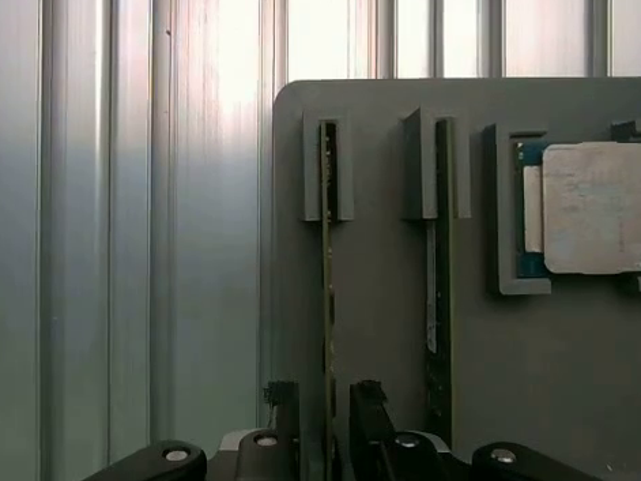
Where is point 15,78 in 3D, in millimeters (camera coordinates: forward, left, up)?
(184, 110, 59)

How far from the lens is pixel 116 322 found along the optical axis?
0.190m

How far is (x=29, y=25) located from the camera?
184 millimetres

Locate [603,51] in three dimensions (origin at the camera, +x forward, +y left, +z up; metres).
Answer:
(0.201, -0.105, 0.070)

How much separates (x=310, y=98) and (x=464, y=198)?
0.063 meters

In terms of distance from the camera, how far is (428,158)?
0.549ft

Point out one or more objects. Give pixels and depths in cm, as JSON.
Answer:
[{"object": "grey holder", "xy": [561, 399], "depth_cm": 19.5}, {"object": "slotted ram", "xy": [325, 278], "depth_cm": 16.9}]

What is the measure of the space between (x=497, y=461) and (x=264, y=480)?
0.135 feet

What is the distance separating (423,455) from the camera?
0.324ft

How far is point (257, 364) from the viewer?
194 millimetres

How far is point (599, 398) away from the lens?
0.644ft

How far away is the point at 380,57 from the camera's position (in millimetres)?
196

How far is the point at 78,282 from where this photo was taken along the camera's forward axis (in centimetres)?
18.9

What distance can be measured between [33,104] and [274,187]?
0.092m

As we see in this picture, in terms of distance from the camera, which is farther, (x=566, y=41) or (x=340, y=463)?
(x=566, y=41)

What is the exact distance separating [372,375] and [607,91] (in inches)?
5.14
